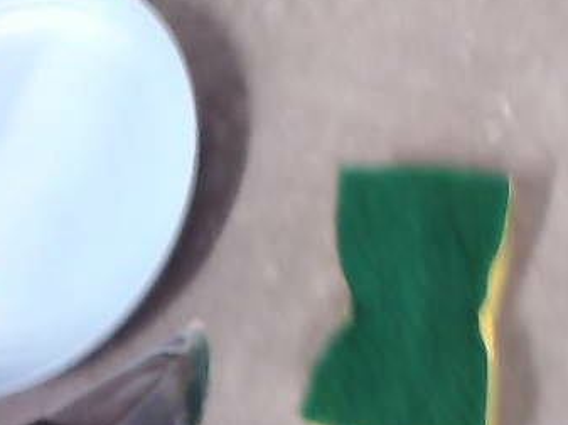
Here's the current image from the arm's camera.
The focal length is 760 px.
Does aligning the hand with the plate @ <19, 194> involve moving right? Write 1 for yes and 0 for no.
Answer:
0
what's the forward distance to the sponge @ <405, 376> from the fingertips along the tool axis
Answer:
Around 4.1 inches.
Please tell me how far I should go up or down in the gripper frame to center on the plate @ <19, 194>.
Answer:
2.3 inches down.
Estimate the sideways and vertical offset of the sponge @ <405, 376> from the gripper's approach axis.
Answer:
0.1 inches right, 3.0 inches down.
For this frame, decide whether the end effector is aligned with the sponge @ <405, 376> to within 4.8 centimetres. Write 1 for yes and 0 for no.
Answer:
0
